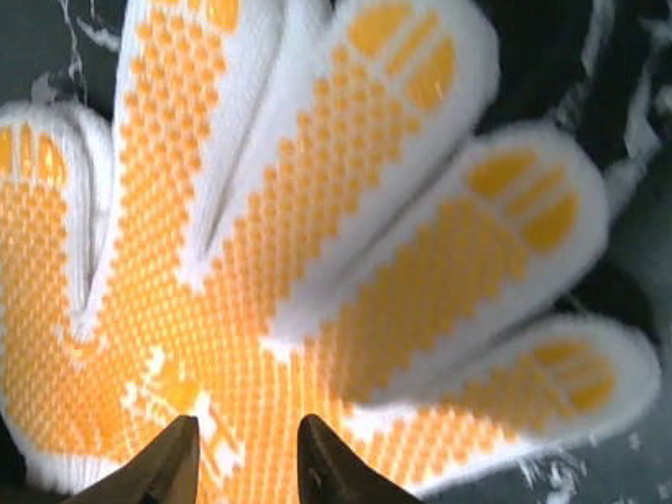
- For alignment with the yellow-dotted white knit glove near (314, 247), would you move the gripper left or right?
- right
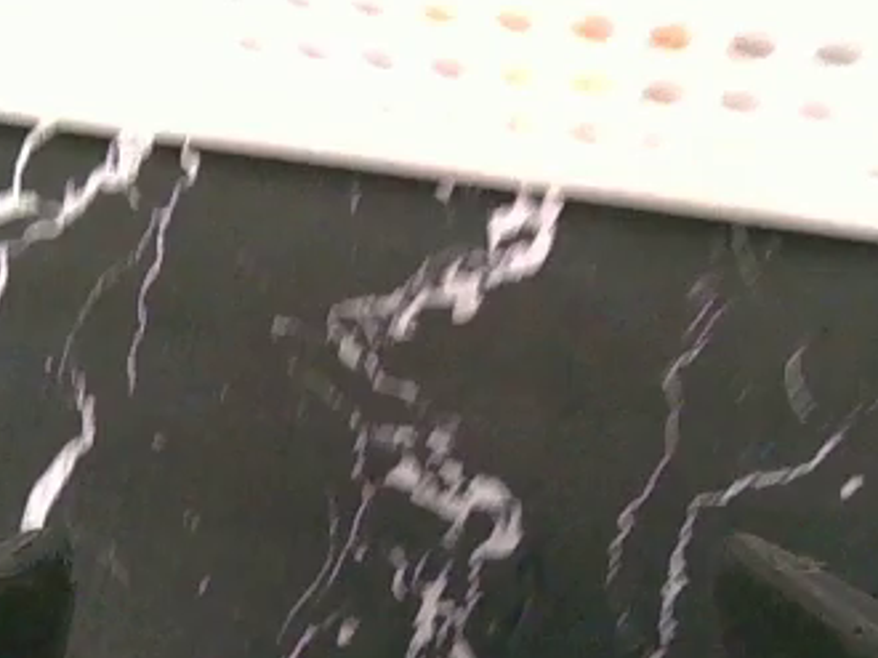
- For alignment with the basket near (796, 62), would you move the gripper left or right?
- right
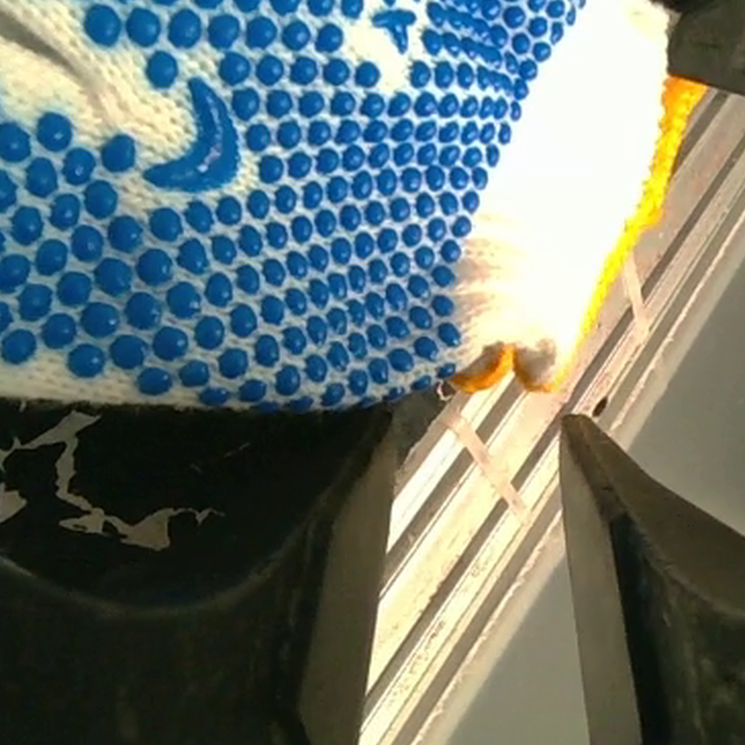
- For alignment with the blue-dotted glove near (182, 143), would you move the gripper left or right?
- left
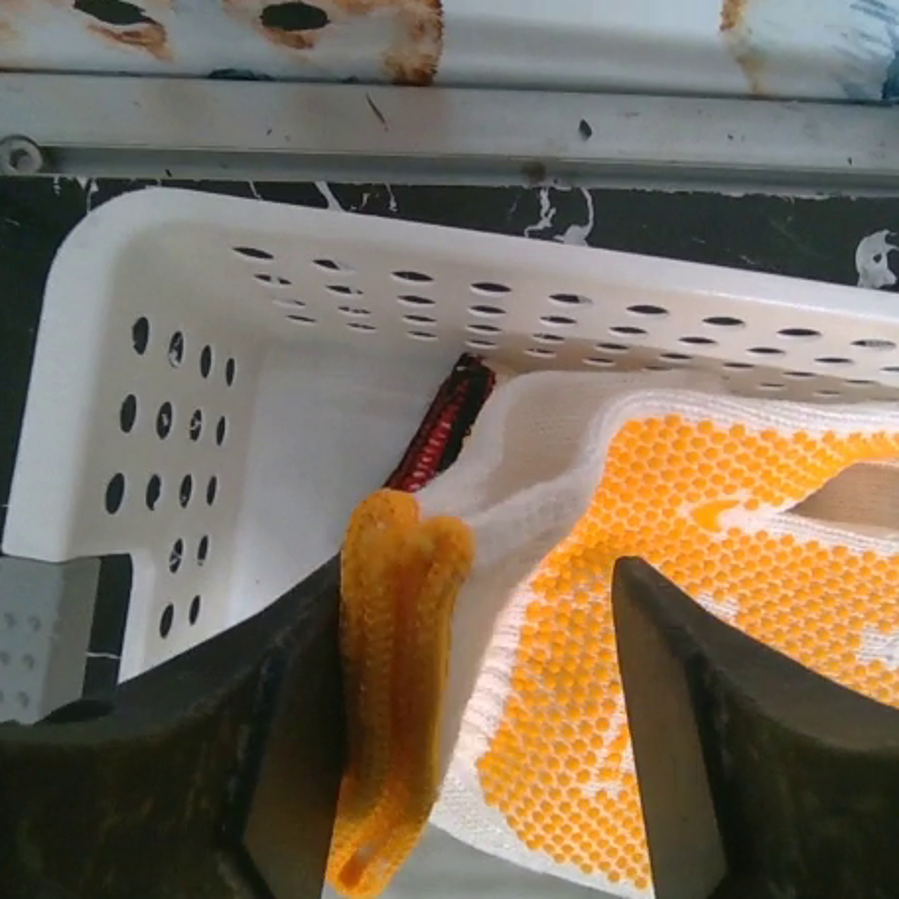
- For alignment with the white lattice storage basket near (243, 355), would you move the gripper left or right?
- left
